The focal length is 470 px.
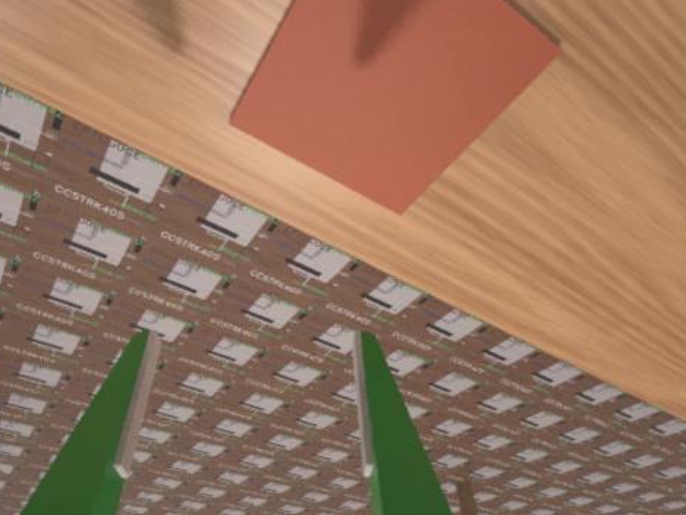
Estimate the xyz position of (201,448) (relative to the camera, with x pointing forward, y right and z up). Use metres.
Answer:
(2.360, -0.740, -0.997)

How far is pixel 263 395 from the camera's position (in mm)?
2000

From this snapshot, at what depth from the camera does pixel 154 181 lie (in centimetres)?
120.0

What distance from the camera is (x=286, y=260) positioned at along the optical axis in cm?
142.9

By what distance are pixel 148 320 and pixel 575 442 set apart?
85.51 inches

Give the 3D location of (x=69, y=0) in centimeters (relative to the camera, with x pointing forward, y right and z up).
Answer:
(12.2, -7.3, 6.8)

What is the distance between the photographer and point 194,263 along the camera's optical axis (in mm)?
1417

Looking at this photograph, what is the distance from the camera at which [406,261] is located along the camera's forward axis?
0.198 m

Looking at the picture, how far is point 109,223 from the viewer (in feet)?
4.230

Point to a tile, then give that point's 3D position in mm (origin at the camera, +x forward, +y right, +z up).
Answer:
(389, 63), at (136, 13, 55)

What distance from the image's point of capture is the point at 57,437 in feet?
7.291

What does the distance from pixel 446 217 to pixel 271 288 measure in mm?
1366

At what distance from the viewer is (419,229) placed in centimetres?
18.5
